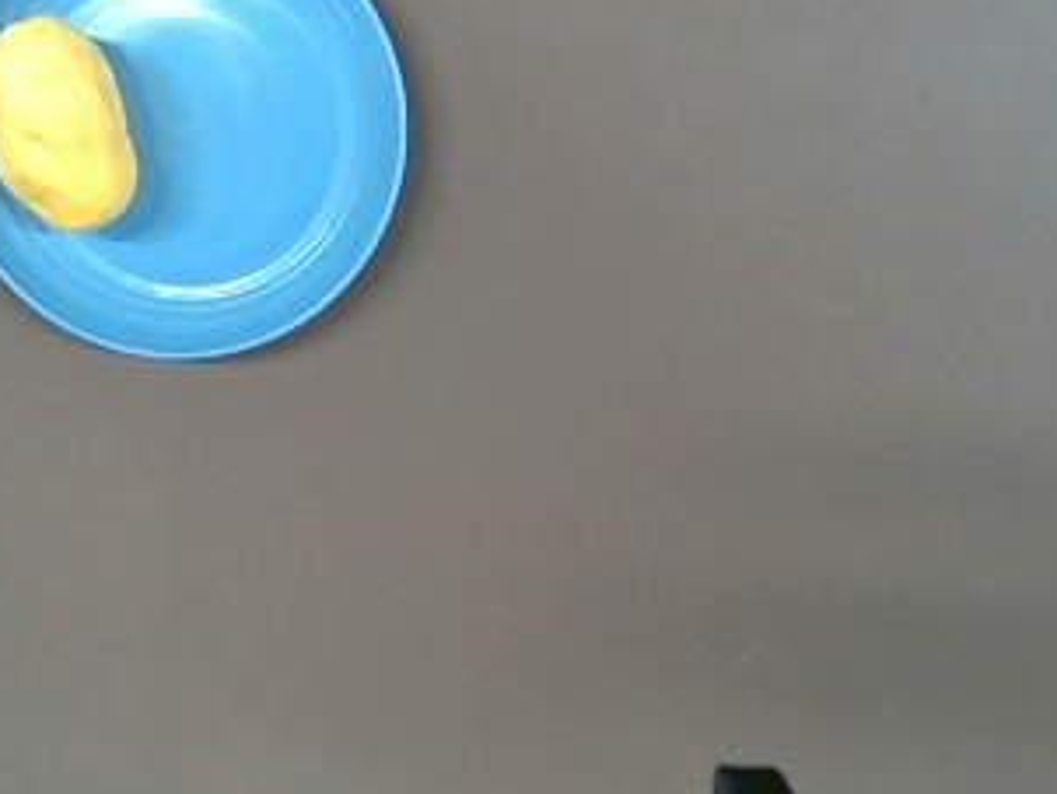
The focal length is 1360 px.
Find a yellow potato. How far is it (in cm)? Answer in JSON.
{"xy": [50, 103], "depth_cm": 54.0}
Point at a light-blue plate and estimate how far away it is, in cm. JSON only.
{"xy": [253, 61], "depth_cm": 58.6}
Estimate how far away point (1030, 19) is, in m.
0.58
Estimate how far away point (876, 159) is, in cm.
59.4
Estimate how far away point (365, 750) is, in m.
0.65
